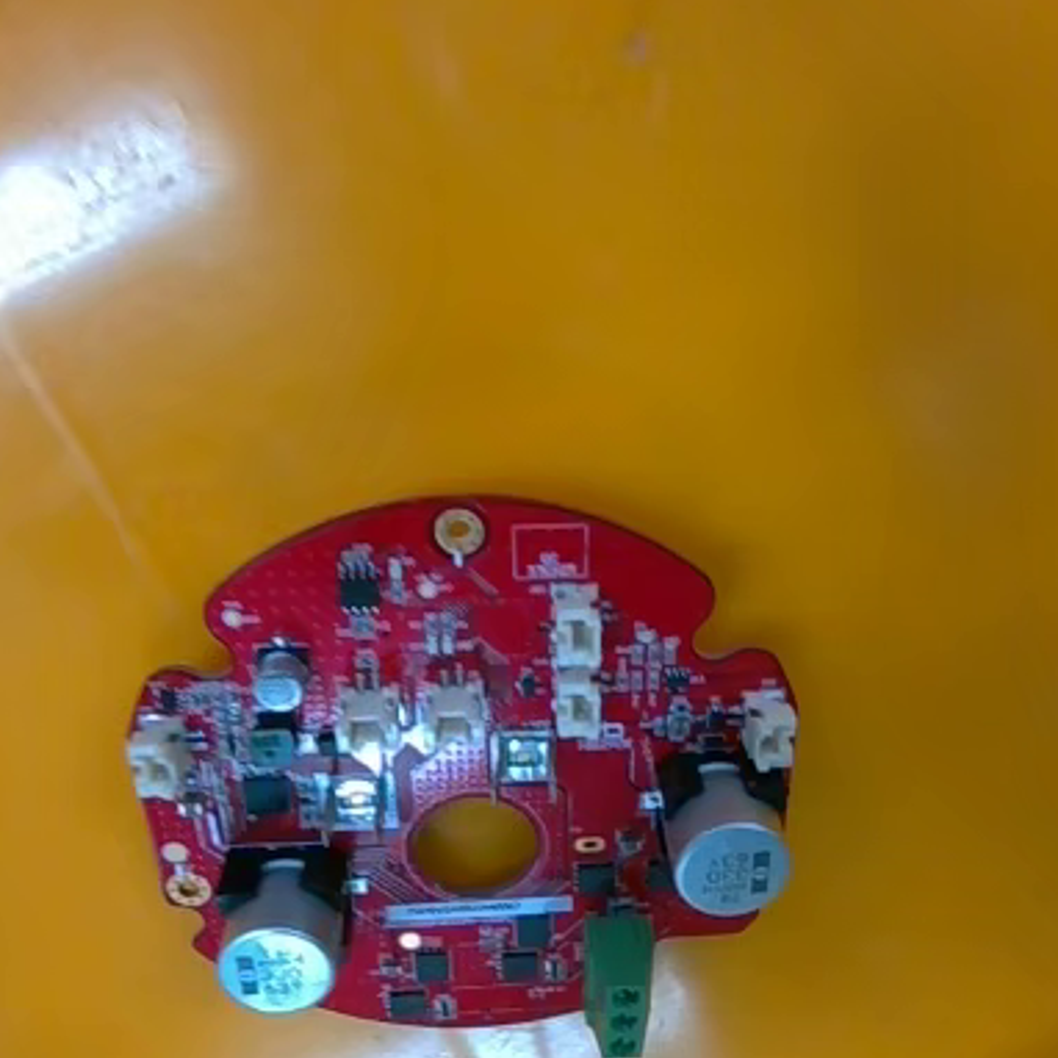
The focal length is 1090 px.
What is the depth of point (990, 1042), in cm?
19.0
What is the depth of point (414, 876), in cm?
16.1
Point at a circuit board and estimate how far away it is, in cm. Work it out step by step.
Pixel: (463, 765)
Opposite edges: (131, 720), (784, 809)
Span in the image = √((784 − 131)² + (809 − 720)²) = 659 px
Physical span ≈ 9.0 cm
Depth = focal length × physical span / span in the image = 1090 × 9.0 / 659 = 14.9 cm
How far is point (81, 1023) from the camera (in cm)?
17.3
